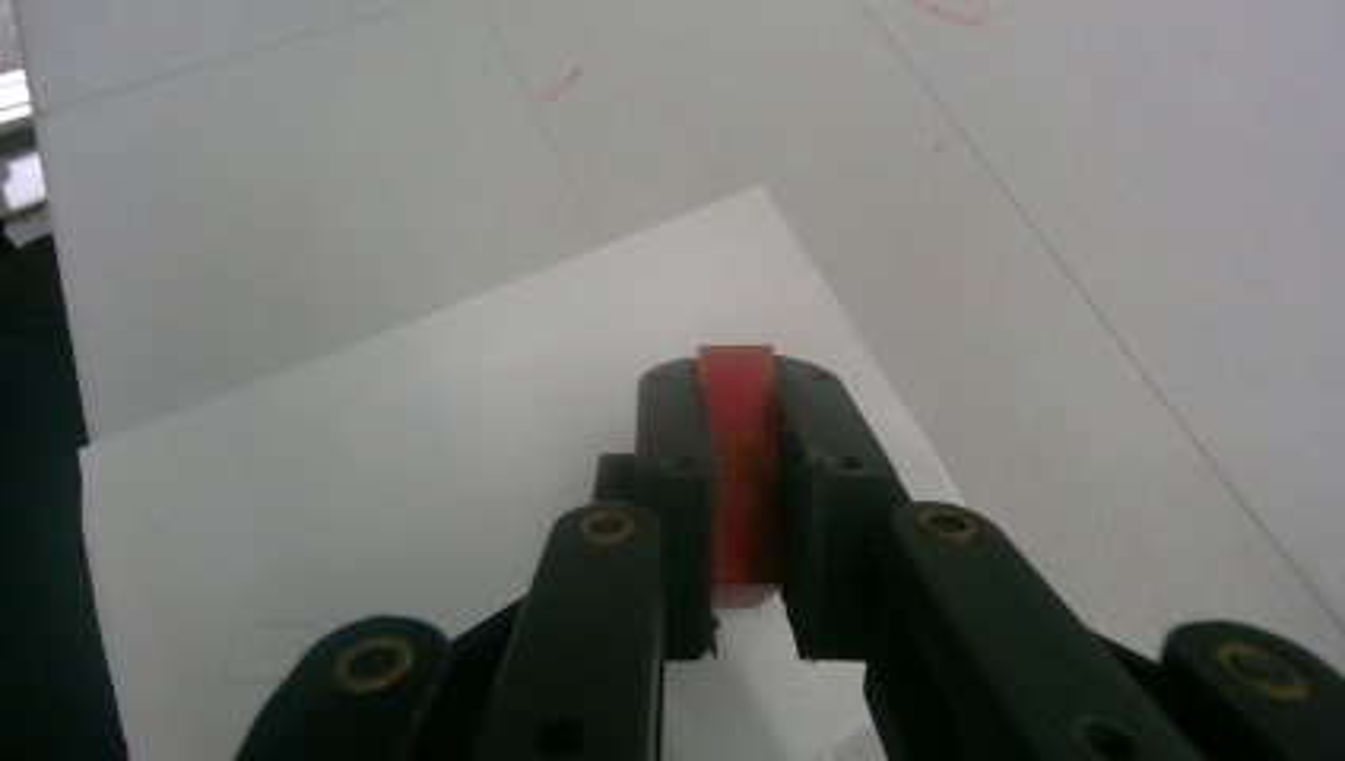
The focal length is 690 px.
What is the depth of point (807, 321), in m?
0.145
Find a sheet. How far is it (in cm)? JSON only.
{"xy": [394, 477], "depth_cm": 13.0}
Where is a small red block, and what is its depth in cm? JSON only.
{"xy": [737, 461], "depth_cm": 9.5}
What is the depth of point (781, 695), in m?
0.118
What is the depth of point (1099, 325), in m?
0.147
